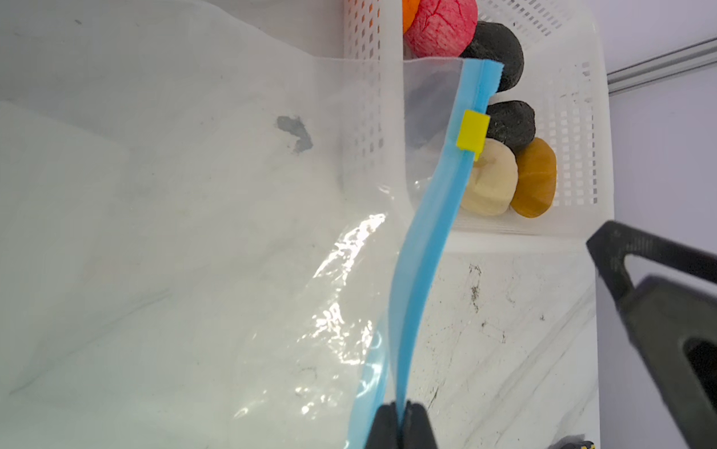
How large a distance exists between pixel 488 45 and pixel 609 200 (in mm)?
220

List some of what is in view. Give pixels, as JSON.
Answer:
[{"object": "zipper", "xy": [427, 241]}]

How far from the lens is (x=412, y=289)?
0.101 m

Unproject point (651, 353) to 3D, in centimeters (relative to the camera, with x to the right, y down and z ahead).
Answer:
(8.1, 3.3, 9.8)

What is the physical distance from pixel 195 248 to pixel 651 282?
0.235 m

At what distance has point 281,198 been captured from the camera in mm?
286

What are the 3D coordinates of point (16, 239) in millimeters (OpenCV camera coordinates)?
(-161, 6, 205)

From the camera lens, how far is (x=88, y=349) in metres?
0.219

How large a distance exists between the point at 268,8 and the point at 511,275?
1.217 feet

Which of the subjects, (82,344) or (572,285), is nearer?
(82,344)

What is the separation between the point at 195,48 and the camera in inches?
10.11

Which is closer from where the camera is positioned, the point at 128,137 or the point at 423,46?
the point at 128,137

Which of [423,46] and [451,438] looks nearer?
[423,46]

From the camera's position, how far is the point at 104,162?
0.227 m

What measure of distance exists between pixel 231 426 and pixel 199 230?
0.116 m

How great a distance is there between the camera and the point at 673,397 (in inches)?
3.78

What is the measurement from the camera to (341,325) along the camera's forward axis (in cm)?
31.1

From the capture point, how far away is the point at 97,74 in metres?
0.227
